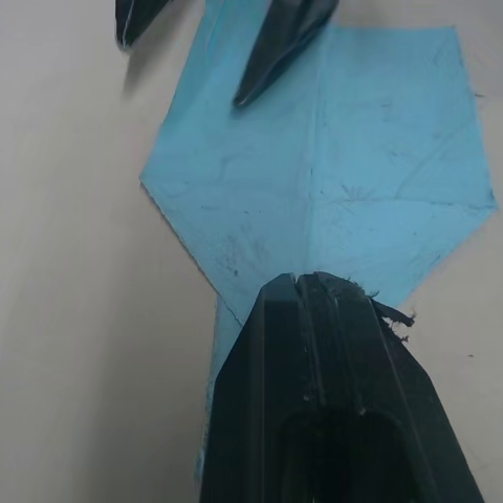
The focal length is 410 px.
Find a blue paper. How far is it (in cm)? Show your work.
Position in the image: (350, 173)
Opposite edges: (160, 207), (471, 94)
Span in pixels = sqrt((471 - 160)**2 + (207 - 94)**2) = 331 px
True span ~ 10.1 cm
Depth = focal length * true span / span in pixels = 410 * 10.1 / 331 = 12.5 cm
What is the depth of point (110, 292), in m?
0.10
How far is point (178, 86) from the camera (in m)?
0.14
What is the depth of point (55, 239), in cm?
11.4
